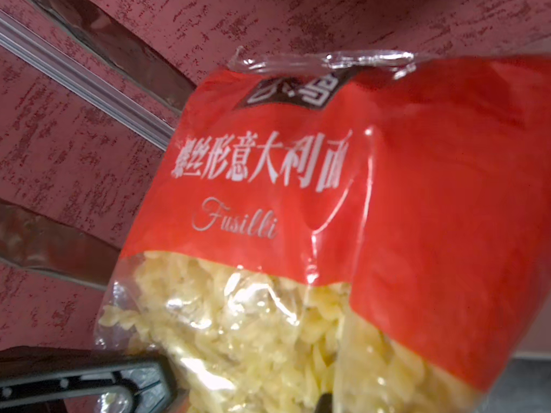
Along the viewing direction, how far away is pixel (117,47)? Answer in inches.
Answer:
13.1 inches
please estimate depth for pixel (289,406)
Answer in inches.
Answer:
3.9 inches
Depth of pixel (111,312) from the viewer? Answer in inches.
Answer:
6.4 inches
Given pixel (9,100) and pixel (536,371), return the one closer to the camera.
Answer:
pixel (536,371)
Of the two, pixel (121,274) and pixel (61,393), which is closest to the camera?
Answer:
pixel (61,393)
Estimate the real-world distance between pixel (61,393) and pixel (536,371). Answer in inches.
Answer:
9.8 inches
